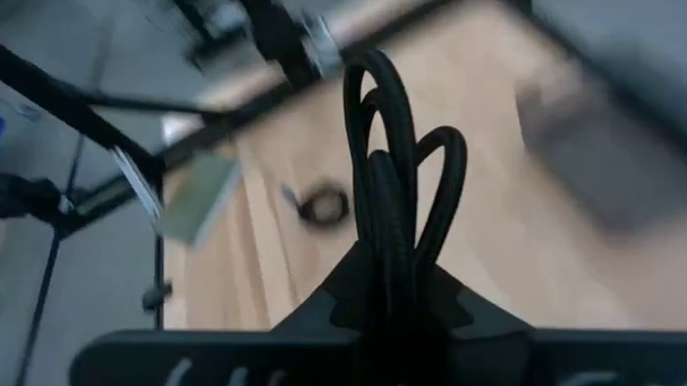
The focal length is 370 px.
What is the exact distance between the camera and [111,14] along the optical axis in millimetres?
4134

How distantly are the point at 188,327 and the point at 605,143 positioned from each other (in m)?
0.617

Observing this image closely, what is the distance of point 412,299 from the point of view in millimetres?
74

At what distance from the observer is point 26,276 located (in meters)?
2.255

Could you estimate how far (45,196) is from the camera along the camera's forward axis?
2.384 ft

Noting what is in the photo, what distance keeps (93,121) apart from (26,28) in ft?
21.010

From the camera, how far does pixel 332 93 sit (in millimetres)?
681

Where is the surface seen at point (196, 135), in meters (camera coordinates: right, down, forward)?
(-0.306, -0.121, 0.756)

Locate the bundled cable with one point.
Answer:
[397,146]

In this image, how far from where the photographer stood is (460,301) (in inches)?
2.65

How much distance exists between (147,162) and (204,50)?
2261mm

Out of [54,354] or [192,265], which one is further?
[54,354]

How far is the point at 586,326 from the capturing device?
361mm

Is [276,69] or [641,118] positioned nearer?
[641,118]

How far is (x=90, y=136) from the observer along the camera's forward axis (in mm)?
632

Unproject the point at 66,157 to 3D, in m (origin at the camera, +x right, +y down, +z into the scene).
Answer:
(-2.188, -0.278, 2.828)

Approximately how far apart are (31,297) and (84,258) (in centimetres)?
40.8

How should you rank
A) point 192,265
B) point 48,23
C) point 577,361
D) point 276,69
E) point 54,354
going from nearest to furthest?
point 577,361, point 192,265, point 276,69, point 54,354, point 48,23
